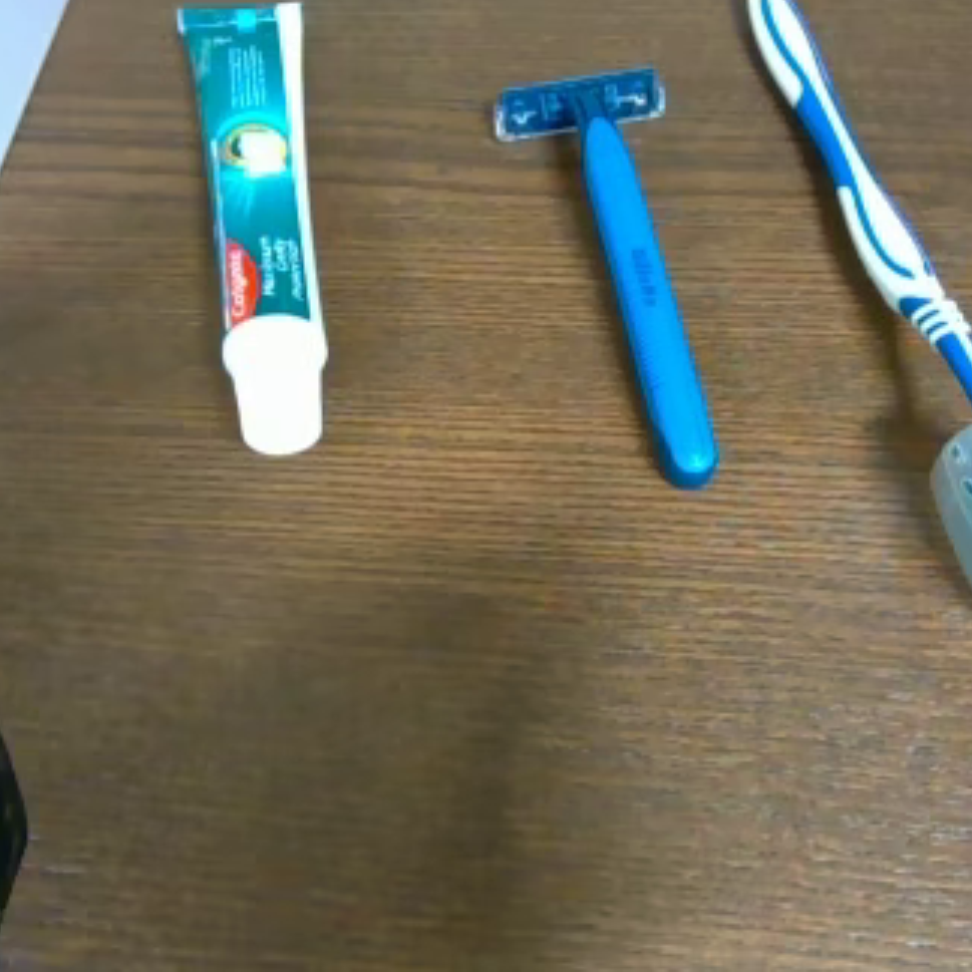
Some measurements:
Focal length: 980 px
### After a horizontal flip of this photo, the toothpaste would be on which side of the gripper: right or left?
right

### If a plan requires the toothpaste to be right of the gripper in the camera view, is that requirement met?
no

